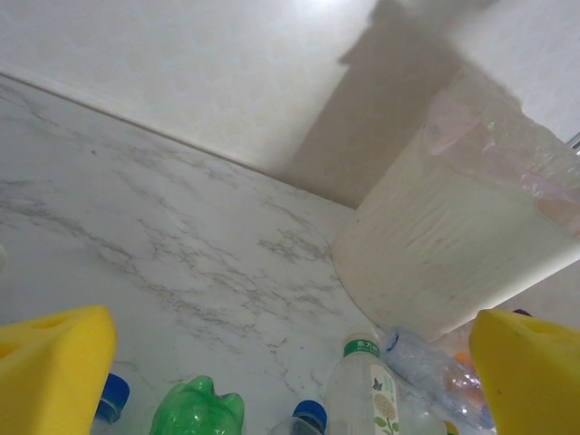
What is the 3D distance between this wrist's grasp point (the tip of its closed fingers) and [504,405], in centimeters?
5.3

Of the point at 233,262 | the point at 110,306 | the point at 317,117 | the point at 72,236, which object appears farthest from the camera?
the point at 317,117

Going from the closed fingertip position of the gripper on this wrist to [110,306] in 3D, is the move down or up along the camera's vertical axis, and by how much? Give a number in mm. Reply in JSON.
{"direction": "down", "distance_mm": 49}

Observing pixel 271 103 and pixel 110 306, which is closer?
pixel 110 306

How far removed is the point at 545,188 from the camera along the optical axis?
333mm

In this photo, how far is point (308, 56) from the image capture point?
1.613 ft

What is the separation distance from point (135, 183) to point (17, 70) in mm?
210

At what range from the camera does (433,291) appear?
16.95 inches

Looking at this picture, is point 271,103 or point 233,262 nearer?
point 233,262

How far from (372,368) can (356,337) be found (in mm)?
57

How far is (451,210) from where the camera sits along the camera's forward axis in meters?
0.39

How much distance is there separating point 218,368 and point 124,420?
88 mm

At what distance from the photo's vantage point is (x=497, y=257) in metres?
0.38

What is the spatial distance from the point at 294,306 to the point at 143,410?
203mm

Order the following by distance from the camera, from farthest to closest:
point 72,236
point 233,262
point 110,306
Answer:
point 233,262, point 72,236, point 110,306

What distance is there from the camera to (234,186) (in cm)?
53.7

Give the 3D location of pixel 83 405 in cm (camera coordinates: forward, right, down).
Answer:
(8.3, -4.9, 4.5)

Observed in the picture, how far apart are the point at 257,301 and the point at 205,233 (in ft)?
0.34

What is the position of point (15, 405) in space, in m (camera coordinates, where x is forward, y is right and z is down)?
(0.064, -0.049, 0.034)

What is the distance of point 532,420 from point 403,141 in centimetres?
60.3

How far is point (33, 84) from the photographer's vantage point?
1.485 ft

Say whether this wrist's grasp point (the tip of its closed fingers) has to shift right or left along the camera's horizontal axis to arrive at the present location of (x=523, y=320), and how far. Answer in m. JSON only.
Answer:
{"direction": "right", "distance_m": 0.056}

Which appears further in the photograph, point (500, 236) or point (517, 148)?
point (500, 236)

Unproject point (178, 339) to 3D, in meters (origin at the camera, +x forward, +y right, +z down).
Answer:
(0.317, -0.099, 0.111)

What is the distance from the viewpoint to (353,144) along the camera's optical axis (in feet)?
2.02

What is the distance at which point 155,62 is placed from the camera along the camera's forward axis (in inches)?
18.19

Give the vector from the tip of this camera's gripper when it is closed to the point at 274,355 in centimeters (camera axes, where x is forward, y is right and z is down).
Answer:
(26.6, -1.6, 11.3)
